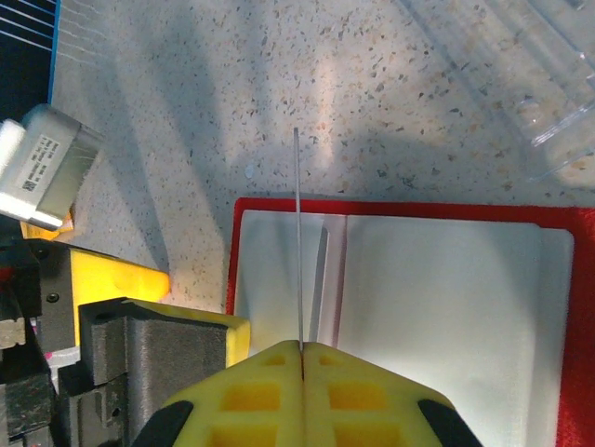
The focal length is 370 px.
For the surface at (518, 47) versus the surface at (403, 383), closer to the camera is the surface at (403, 383).
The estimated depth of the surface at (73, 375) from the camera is 116 mm.
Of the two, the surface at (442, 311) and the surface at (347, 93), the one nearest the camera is the surface at (442, 311).
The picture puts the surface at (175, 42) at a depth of 268 mm.
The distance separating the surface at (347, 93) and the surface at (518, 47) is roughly 65 mm.
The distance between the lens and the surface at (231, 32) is 220 mm.
